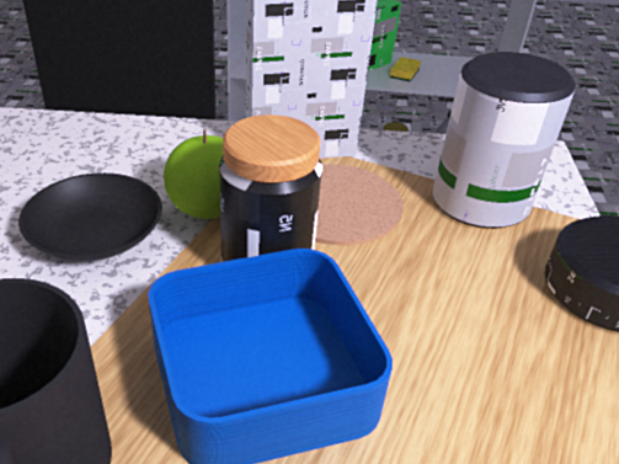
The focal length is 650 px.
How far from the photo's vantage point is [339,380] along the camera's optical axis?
1.242 ft

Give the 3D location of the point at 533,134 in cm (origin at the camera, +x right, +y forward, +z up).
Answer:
(14.7, 45.7, 6.4)

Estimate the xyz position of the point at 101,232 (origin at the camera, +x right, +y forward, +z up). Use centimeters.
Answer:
(-15.6, 47.0, 0.0)

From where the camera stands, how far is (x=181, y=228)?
487 mm

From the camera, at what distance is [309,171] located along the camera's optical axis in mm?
389

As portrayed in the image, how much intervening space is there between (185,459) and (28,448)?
9.6 centimetres

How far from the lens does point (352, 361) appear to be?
1.284 feet

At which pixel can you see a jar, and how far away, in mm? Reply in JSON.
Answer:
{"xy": [268, 186], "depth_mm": 382}

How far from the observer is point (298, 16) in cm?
49.2

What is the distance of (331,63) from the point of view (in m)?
0.52

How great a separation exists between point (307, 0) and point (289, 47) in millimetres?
36

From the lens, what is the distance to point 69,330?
304 mm

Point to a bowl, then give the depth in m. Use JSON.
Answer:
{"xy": [90, 216], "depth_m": 0.485}

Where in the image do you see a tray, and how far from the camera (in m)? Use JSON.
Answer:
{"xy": [266, 358], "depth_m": 0.387}

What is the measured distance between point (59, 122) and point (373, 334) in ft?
1.31

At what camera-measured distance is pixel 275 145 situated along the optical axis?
386 mm
